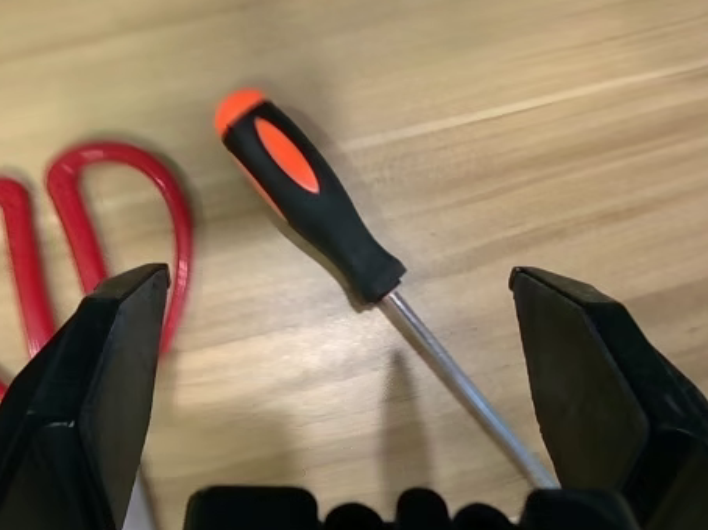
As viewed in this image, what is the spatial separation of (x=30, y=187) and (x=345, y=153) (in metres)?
0.114

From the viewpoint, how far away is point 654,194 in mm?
235

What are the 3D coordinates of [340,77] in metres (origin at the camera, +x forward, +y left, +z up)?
(0.232, 0.006, 0.072)

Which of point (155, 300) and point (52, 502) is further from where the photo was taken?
point (155, 300)

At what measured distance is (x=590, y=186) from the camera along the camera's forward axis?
233mm

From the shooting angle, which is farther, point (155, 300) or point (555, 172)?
point (555, 172)

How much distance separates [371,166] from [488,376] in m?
0.085

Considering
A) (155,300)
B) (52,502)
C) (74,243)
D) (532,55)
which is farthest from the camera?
(532,55)

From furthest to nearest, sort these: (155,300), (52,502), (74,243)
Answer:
1. (74,243)
2. (155,300)
3. (52,502)

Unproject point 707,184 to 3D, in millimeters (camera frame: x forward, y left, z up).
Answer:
(238, -130, 30)

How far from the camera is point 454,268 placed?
0.221 metres

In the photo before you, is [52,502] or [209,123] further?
[209,123]

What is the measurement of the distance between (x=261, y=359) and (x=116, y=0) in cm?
14.9

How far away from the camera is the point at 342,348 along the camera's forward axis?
21.0 cm

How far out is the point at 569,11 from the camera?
24.8 centimetres

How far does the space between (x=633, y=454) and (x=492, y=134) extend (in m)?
0.168

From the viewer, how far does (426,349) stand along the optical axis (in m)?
0.213

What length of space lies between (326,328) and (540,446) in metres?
0.081

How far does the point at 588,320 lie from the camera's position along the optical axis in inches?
3.92

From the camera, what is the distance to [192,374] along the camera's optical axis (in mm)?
203

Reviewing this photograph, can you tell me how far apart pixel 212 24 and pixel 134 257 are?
0.096m

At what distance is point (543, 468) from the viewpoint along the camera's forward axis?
20.7cm

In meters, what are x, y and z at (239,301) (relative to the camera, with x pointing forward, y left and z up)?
(0.210, 0.040, -0.012)
